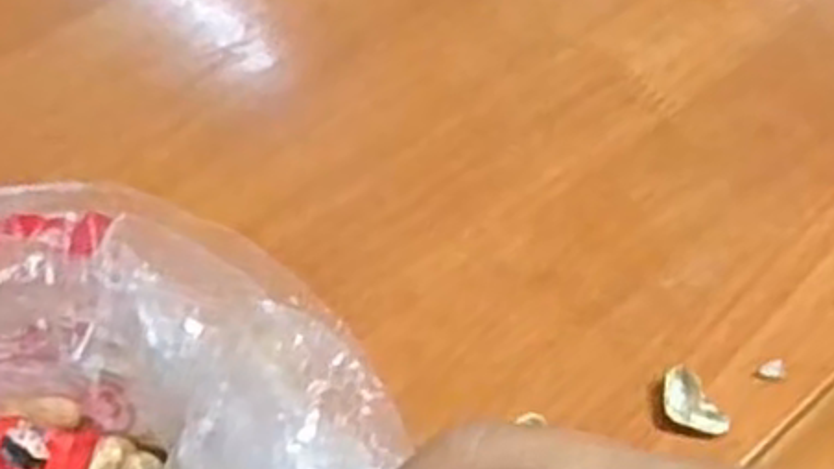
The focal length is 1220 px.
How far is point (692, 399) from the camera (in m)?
0.35
